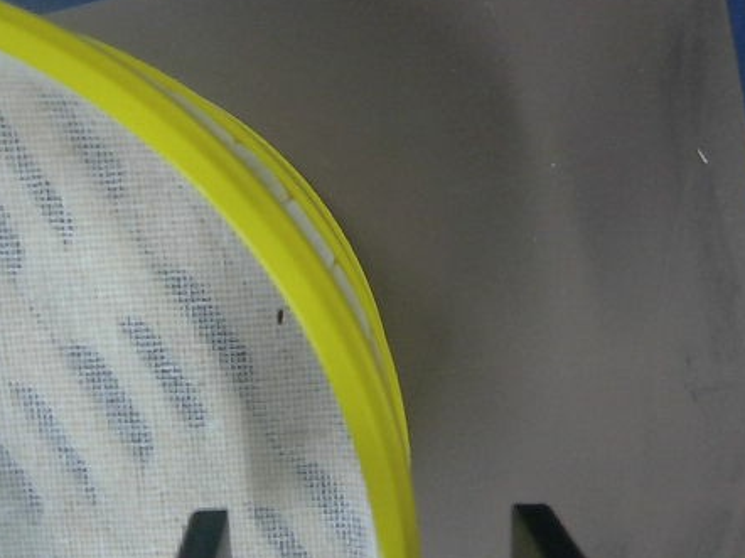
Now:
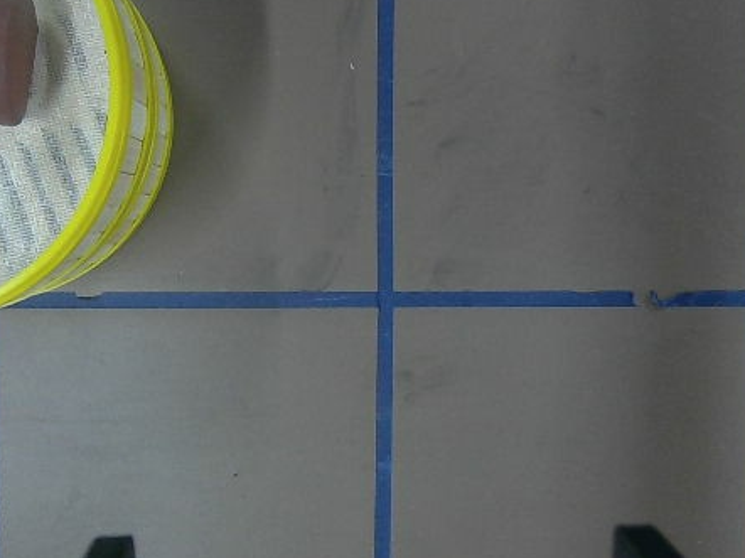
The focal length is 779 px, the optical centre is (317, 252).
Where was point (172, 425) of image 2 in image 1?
out of view
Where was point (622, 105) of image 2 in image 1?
out of view
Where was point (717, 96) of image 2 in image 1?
out of view
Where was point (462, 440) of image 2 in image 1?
out of view
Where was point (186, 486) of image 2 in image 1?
out of view
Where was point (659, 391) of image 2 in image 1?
out of view
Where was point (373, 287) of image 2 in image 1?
out of view
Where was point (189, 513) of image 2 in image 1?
out of view
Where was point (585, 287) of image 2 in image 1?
out of view
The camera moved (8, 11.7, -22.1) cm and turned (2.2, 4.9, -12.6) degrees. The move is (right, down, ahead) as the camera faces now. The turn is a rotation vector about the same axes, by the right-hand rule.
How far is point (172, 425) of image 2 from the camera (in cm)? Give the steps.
Match in image 1: out of view, so can't triangulate
Estimated depth ≈ 48.2 cm
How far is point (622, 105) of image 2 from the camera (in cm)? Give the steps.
Match in image 1: out of view, so can't triangulate
Estimated depth ≈ 47.6 cm
